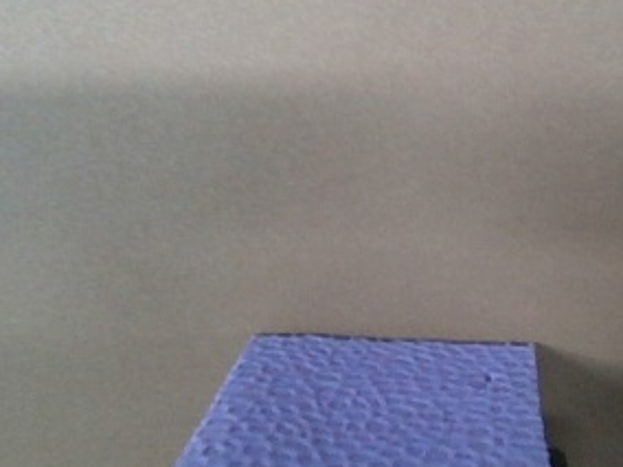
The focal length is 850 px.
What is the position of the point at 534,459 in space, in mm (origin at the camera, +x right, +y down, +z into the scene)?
(35, 36, 132)

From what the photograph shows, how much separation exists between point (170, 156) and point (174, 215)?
0.041 feet

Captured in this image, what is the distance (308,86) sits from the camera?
17.0 centimetres

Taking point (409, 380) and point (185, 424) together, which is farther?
point (185, 424)

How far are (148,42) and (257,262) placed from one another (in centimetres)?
5.0

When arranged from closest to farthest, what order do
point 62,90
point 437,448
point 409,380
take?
point 437,448 < point 409,380 < point 62,90

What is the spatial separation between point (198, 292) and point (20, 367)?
4.5 cm

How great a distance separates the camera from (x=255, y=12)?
168mm

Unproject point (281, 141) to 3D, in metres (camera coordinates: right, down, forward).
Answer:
(-0.006, -0.019, 0.174)

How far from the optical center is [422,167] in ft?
0.56

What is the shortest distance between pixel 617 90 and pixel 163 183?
9.4 centimetres

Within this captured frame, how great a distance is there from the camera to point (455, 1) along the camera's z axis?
0.525 feet

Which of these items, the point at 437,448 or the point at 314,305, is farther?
the point at 314,305

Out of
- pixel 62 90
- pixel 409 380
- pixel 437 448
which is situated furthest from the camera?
pixel 62 90

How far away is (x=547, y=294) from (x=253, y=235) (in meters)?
0.06

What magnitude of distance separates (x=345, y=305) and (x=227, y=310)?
2.5 cm

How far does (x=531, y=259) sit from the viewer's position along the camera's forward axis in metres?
0.17

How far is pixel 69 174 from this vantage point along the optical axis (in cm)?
18.4

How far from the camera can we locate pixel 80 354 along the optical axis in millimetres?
194

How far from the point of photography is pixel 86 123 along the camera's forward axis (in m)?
0.18

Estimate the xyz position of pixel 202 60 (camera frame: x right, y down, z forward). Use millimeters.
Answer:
(-21, -35, 172)

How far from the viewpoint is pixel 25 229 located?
0.19 meters
